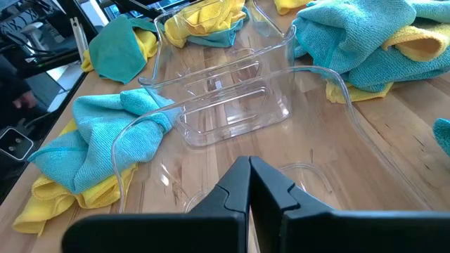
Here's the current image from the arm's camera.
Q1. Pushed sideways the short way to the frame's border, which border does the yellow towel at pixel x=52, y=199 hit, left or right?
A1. left

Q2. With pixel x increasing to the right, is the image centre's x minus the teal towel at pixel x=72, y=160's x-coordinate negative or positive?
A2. positive

